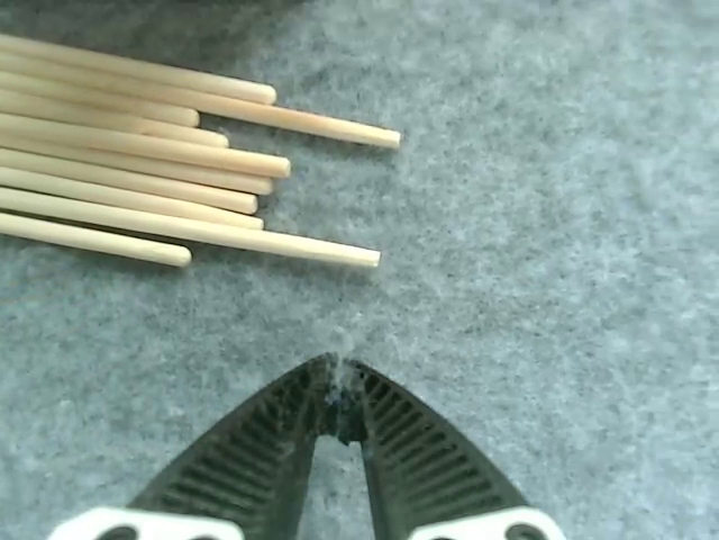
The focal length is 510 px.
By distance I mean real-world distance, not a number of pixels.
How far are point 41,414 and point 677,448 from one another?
17.0cm

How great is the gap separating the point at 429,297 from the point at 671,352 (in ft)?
0.213

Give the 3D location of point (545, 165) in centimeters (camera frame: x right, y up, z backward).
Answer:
(4.9, 3.0, -14.4)

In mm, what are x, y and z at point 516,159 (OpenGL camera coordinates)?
(41, 32, -145)

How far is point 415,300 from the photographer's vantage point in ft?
0.459

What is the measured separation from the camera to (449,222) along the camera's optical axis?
0.469 feet

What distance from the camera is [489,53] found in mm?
150

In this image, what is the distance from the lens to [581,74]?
148 mm

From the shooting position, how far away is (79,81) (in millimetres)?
150

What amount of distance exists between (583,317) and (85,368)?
13.7cm

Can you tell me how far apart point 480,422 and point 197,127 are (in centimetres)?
11.6

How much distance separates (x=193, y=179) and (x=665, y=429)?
0.144 m

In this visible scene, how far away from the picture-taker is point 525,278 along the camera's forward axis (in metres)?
0.139

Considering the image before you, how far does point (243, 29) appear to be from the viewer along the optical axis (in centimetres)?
15.6

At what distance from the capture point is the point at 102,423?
0.138 metres

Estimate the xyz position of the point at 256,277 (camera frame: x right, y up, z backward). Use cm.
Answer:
(-3.3, -0.2, -14.3)

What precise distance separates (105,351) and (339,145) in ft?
0.289

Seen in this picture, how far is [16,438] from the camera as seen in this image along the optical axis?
0.138 meters

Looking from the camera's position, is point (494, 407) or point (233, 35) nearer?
point (494, 407)
